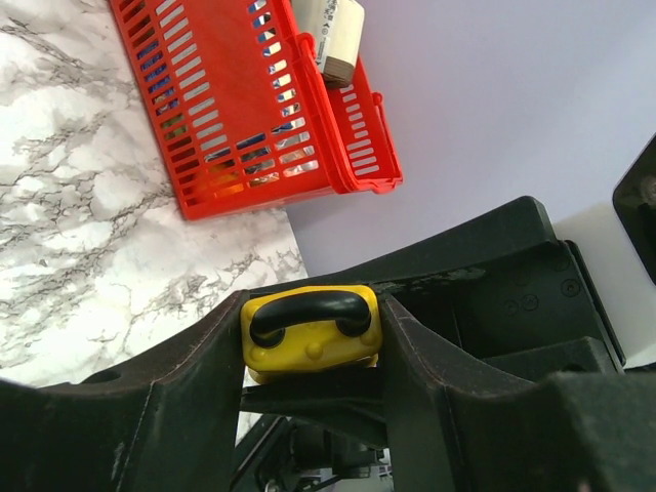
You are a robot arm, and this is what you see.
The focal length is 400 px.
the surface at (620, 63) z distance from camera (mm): 599
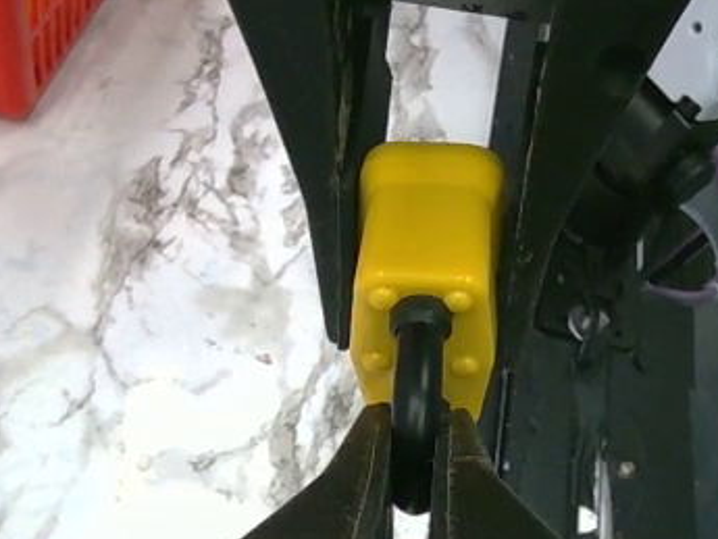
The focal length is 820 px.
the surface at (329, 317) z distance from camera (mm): 175
